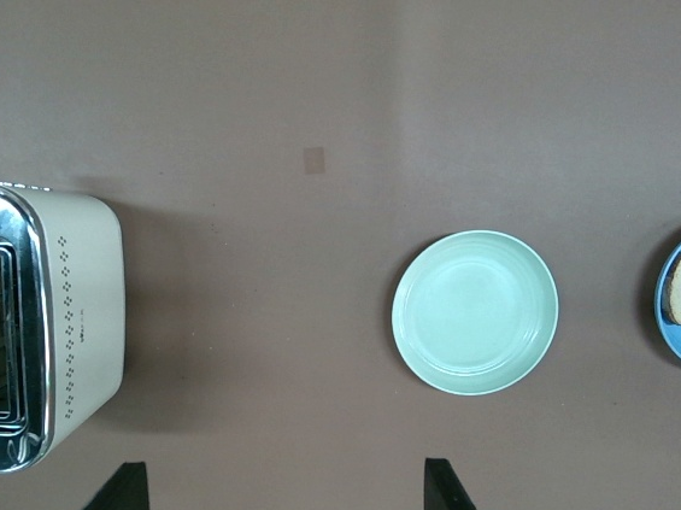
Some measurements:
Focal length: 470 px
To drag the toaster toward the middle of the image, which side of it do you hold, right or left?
right
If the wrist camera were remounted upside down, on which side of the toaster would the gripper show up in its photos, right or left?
left
